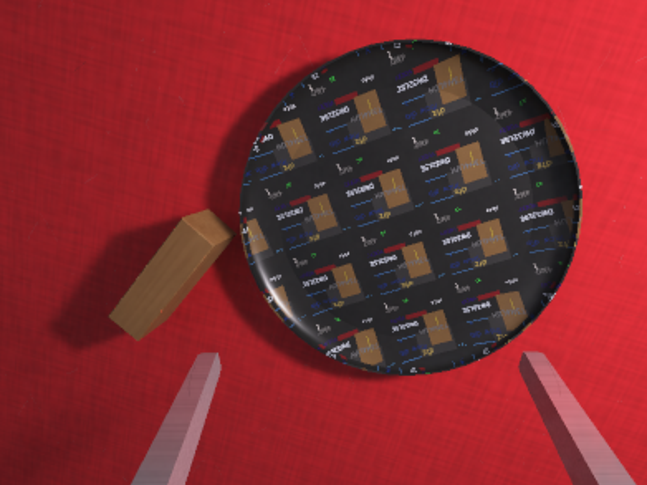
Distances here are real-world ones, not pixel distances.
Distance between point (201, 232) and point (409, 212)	5.3 in
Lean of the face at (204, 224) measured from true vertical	1 deg
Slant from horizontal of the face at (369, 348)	27 deg
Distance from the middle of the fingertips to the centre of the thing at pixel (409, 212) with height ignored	1.1 in
